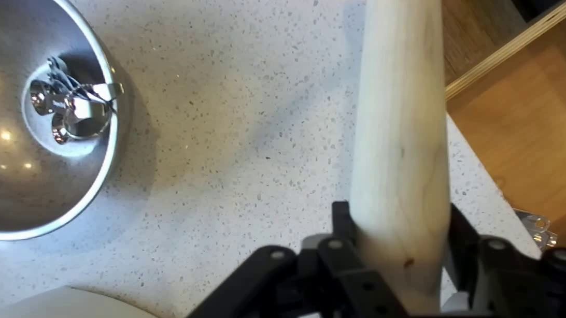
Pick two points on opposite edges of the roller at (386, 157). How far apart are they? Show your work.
True size ≈ 4.0 cm
Endpoints: (353, 157), (448, 157)
Size in pixels = 448 − 353 = 95 px
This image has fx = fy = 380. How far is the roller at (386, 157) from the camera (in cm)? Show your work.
Distance = focal length × true size / size in pixels = 380 × 4.0 / 95 = 16.0 cm
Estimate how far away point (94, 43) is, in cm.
25.7
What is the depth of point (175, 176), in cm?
34.5
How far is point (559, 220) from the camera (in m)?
0.466
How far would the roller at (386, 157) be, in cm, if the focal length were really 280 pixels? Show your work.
Distance = focal length × true size / size in pixels = 280 × 4.0 / 95 = 11.8 cm
